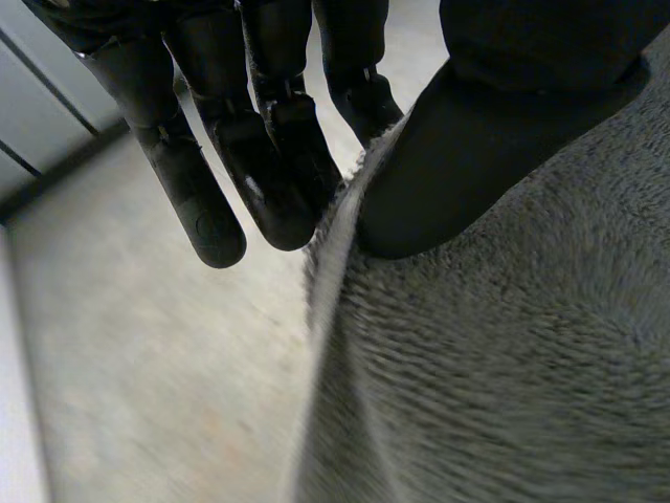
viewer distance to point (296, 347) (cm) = 64.6
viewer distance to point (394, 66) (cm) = 100.1
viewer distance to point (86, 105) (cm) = 114.1
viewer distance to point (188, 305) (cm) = 76.0
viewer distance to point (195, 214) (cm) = 12.3
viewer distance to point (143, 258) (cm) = 87.0
